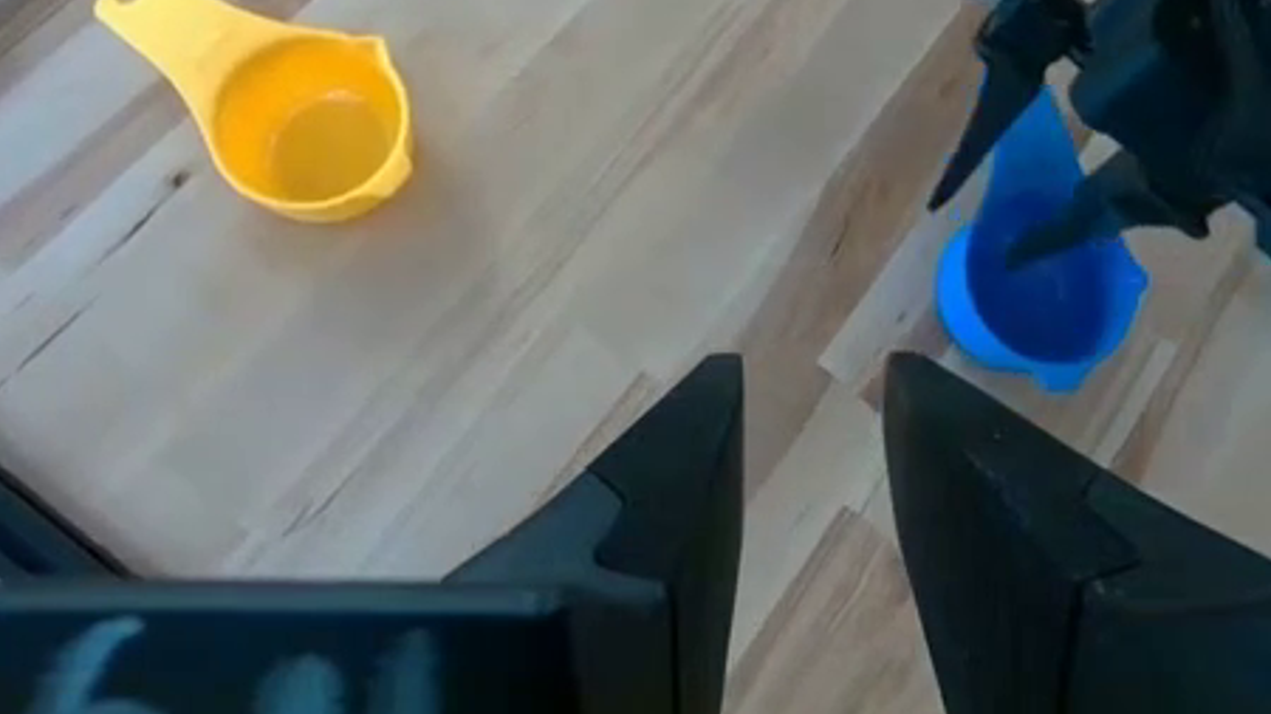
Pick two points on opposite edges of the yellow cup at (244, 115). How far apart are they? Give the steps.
Actual size ≈ 6.2 cm
Endpoints: (225, 176), (275, 19)
Apparent size = √((275 − 225)² + (176 − 19)²) = 165 px
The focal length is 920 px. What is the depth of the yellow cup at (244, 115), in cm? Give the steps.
Depth = focal length × actual size / apparent size = 920 × 6.2 / 165 = 34.6 cm
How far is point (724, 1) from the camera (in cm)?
42.7
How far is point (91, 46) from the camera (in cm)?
37.3
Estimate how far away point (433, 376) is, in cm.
36.4
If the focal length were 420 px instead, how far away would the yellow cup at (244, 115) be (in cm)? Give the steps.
Depth = focal length × actual size / apparent size = 420 × 6.2 / 165 = 15.8 cm
